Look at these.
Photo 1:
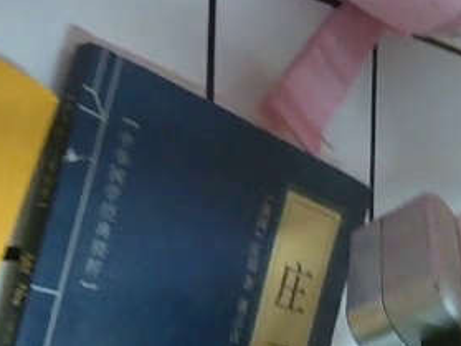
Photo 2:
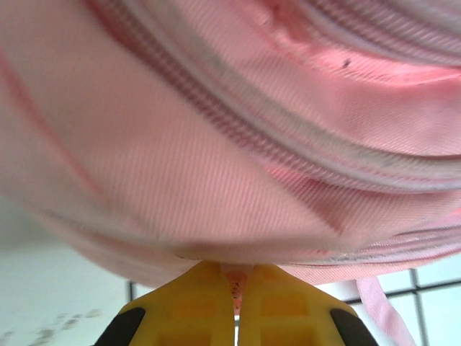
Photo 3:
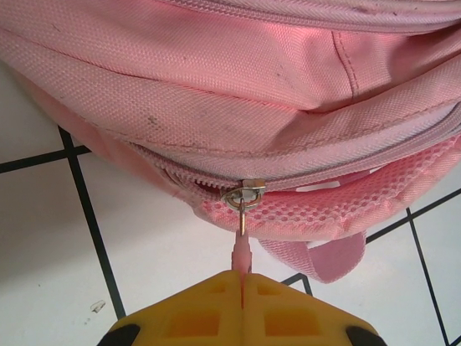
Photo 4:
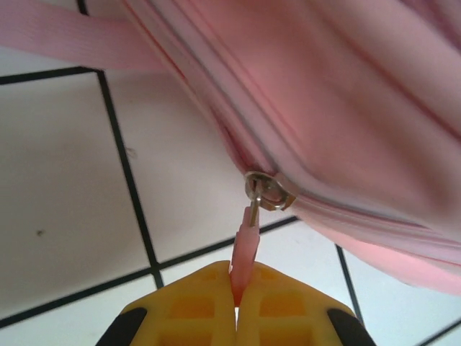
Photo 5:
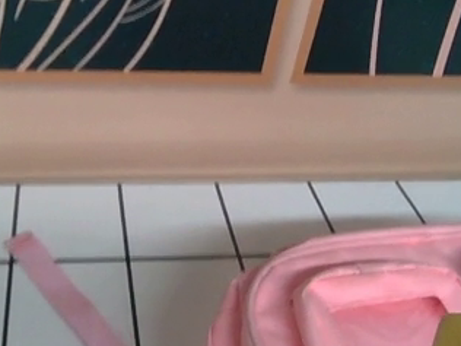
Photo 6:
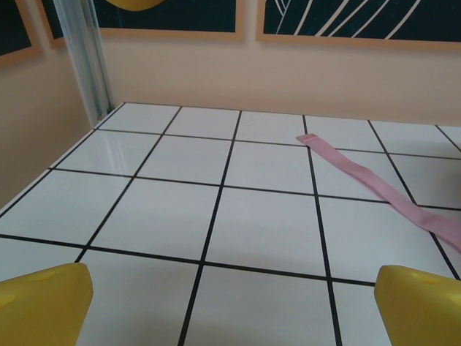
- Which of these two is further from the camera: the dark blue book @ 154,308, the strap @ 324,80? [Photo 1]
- The strap is further away.
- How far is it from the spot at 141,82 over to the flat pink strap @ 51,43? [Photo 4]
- Just about 4.3 centimetres.
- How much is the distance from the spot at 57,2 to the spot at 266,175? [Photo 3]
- Just about 7.3 centimetres.
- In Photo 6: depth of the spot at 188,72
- The camera is 46.9 centimetres from the spot at 188,72.
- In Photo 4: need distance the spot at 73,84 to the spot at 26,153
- About 3.8 centimetres.
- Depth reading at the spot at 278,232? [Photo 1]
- Roughly 23.6 centimetres from the viewpoint.
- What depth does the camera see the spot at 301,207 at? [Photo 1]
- Roughly 24.6 centimetres.
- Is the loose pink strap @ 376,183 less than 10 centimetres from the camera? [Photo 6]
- No
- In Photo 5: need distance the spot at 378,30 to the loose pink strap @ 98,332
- Somewhere around 37.4 centimetres.
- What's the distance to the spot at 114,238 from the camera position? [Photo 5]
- Around 51.9 centimetres.
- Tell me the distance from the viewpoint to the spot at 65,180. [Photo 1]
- 17.2 centimetres from the camera.
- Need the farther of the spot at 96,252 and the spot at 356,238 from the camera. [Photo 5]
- the spot at 96,252
